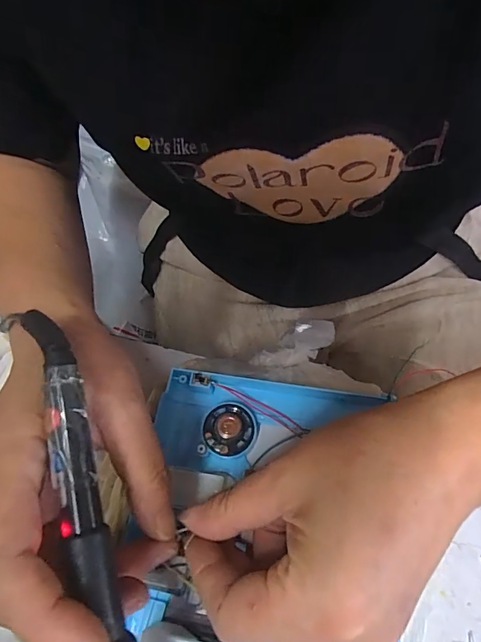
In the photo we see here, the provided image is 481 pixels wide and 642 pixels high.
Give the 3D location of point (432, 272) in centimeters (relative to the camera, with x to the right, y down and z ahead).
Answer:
(16.8, -4.3, 37.9)

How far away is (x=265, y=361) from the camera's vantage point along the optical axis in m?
0.267

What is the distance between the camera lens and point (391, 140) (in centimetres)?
19.5

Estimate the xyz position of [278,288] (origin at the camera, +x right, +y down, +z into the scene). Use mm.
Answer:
(32, -27, 361)

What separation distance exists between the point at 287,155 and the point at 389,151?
47mm

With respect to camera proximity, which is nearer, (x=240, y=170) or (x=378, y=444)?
(x=378, y=444)

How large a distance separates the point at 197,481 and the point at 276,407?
0.060 metres

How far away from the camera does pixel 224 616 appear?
0.492 feet

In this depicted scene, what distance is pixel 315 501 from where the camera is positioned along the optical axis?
6.05 inches

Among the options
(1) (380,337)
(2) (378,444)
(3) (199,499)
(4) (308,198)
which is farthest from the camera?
(1) (380,337)

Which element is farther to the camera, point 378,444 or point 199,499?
point 199,499

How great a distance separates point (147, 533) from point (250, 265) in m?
0.226

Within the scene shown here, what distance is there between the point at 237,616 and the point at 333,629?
0.033 meters

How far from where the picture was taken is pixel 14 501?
0.138 metres

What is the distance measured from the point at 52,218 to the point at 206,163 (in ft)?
0.428

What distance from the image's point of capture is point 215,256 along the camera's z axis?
373mm

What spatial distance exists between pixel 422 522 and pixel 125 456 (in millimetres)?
115

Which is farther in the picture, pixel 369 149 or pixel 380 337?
pixel 380 337

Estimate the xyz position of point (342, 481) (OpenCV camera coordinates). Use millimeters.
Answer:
(37, 57, 154)

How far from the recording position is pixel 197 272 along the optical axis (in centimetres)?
40.3

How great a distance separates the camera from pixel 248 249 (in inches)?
13.76

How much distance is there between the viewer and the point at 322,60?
0.572ft

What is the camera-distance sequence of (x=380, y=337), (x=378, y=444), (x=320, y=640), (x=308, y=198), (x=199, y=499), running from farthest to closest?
1. (x=380, y=337)
2. (x=308, y=198)
3. (x=199, y=499)
4. (x=378, y=444)
5. (x=320, y=640)
